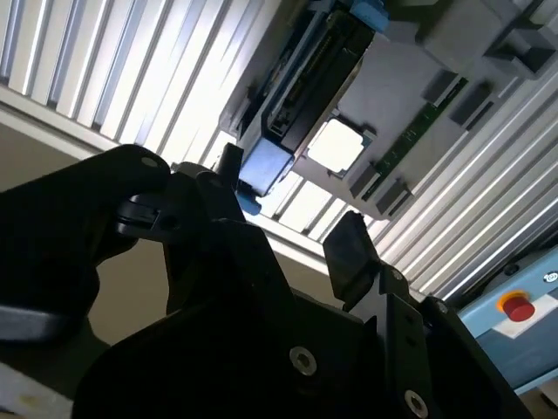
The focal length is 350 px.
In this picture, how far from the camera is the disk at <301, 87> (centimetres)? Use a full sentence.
The distance from the camera to the disk at <301, 87> is 16 cm.
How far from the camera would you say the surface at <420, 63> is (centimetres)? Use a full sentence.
The z-distance from the camera to the surface at <420, 63> is 29 cm.
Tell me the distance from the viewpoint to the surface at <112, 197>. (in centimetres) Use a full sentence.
Along the camera's viewing axis, the surface at <112, 197> is 9 cm out.
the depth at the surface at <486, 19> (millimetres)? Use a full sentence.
The distance between the lens and the surface at <486, 19> is 157 mm.
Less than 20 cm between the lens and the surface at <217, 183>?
Yep.
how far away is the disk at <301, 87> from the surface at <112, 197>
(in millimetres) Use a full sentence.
Measured in 3D, the distance from the surface at <112, 197> to the disk at <301, 87> is 107 mm.
